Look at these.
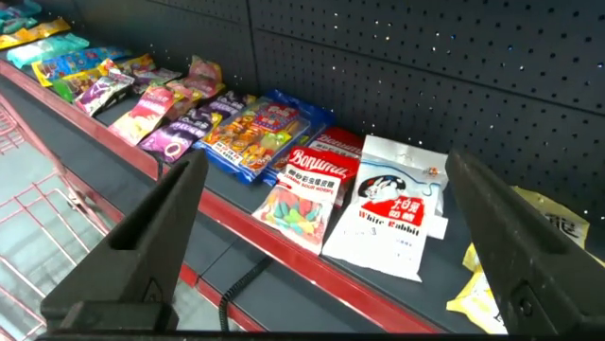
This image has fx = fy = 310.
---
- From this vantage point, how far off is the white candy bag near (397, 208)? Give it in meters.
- 0.467 m
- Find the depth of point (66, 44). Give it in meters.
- 0.982 m
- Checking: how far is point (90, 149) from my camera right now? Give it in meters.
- 1.236 m
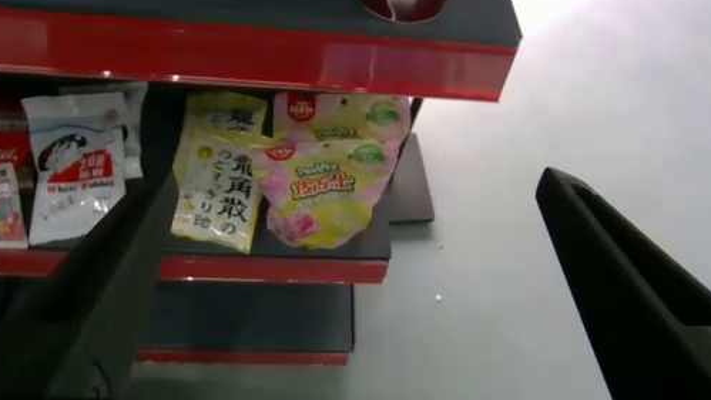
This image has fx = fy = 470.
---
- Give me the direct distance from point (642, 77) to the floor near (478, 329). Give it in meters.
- 1.123 m
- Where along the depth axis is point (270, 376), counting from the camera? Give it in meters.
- 1.075 m
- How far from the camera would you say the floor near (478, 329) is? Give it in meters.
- 1.210 m
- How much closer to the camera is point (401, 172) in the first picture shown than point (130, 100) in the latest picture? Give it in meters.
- 0.226 m
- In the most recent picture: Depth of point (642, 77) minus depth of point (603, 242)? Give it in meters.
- 1.595 m
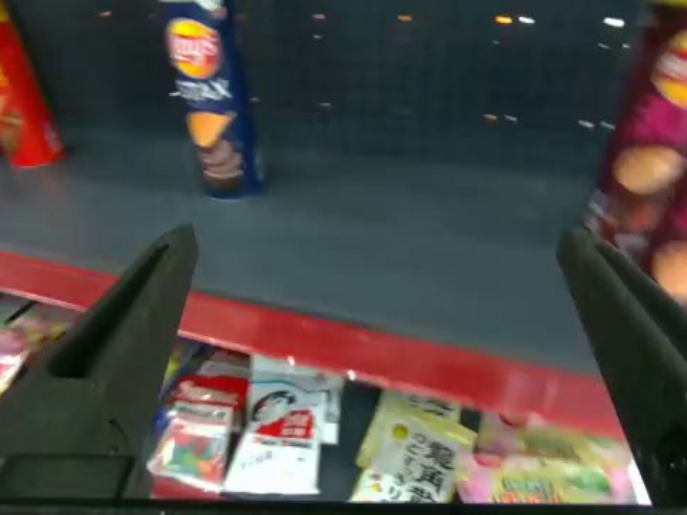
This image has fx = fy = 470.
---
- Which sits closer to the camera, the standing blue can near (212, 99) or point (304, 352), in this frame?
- point (304, 352)
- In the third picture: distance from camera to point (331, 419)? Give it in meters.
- 0.741 m
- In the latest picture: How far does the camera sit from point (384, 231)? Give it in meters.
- 0.461 m
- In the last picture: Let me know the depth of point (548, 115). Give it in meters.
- 0.532 m
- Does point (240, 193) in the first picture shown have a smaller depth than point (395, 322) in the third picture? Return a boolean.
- false
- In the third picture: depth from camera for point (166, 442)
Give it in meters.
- 0.730 m
